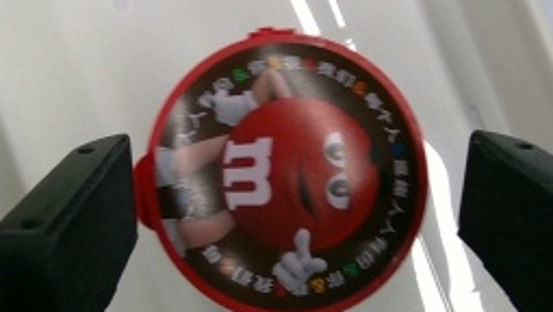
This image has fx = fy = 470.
From the lens, point 408,126 is about 9.0 cm away.
Along the camera's viewing axis, point 369,280 is 9.3 cm out.
The actual distance between point 241,118 and point 276,274 is close to 2.9 cm.
The camera sees point 276,274 at a depth of 8.6 cm.
